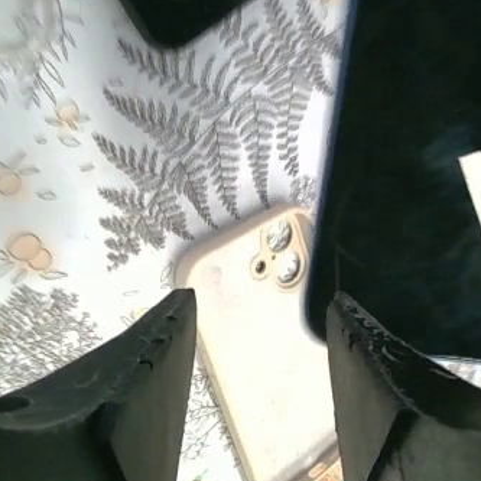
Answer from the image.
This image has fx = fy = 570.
Input: Is the phone at pixel (x=262, y=358) less than 100 millimeters from the gripper's fingertips?
Output: No
